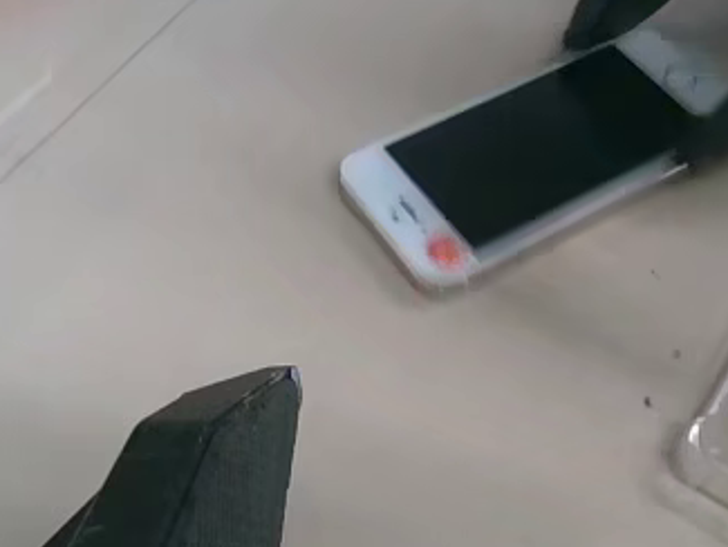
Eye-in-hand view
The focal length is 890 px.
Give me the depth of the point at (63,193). 27.2 cm, roughly.
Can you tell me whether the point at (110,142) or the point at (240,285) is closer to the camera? Pretty sure it's the point at (240,285).
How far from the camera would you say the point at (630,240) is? Roughly 24.4 cm from the viewpoint.
